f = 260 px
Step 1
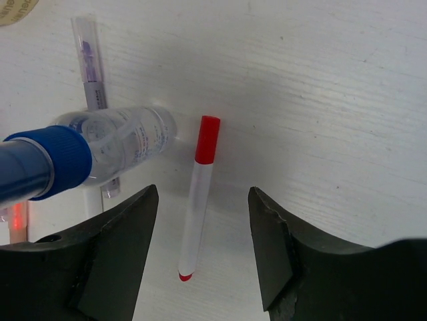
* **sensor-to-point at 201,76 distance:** 0.167 meters
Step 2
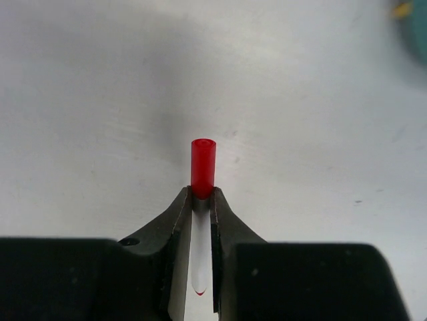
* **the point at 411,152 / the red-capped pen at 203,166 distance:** 0.209 meters
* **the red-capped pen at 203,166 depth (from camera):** 0.134 meters
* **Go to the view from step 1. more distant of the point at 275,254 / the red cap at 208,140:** The red cap at 208,140
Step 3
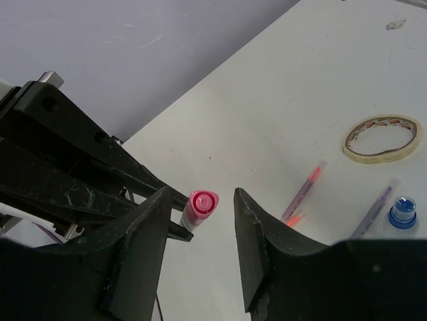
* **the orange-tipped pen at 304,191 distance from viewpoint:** 0.422 meters
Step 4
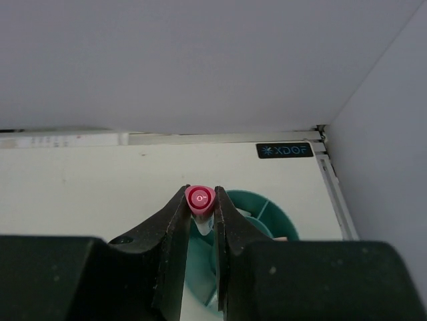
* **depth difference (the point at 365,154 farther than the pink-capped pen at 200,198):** 0.323 meters
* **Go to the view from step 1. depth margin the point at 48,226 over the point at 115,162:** 0.110 meters
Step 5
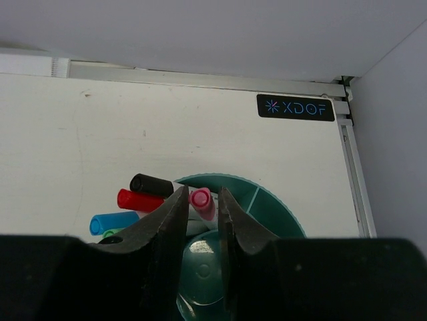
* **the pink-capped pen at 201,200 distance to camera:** 0.133 meters
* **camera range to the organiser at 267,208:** 0.217 meters
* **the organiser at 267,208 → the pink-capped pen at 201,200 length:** 0.100 meters
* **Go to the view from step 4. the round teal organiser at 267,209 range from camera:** 0.347 meters
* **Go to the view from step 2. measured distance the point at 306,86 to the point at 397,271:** 0.257 meters
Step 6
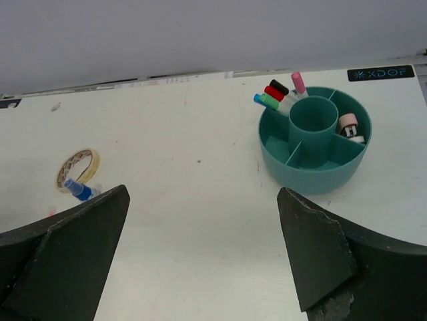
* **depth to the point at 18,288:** 0.067 meters
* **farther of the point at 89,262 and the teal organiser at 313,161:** The teal organiser at 313,161
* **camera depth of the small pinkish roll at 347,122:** 0.353 meters
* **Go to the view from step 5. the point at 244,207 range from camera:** 0.204 meters
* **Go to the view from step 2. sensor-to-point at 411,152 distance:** 0.233 meters
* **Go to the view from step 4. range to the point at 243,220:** 0.096 meters
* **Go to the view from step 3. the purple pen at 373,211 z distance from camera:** 0.358 meters
